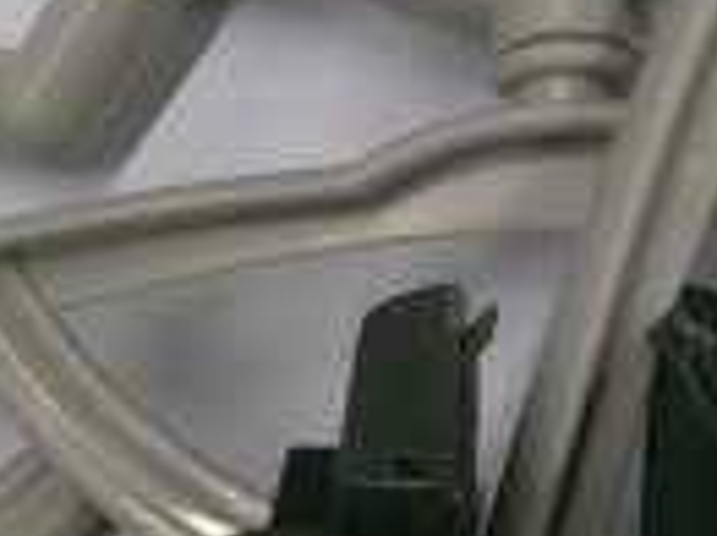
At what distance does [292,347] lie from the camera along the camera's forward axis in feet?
0.385

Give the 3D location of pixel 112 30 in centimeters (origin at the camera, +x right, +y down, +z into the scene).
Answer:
(-2.8, -2.7, 13.8)

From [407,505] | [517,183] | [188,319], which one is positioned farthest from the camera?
[188,319]

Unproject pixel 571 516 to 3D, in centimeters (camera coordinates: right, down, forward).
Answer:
(1.7, 1.9, 9.1)

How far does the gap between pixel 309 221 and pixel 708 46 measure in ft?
0.117

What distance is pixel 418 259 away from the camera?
0.384ft

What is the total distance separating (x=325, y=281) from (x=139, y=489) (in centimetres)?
3.3

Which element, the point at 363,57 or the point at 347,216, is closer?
the point at 347,216

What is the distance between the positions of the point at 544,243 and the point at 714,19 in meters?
0.029

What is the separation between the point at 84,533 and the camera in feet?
0.426

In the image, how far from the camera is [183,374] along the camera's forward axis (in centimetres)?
12.5

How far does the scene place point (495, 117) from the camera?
0.316 ft

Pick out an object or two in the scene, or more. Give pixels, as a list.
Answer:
- thin hanger bar [582,451]

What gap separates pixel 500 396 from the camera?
0.111 m

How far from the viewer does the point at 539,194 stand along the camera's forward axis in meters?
0.097

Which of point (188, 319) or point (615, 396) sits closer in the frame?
point (615, 396)

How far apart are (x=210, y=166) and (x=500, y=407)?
0.161 ft

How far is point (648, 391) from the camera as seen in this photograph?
0.299 ft
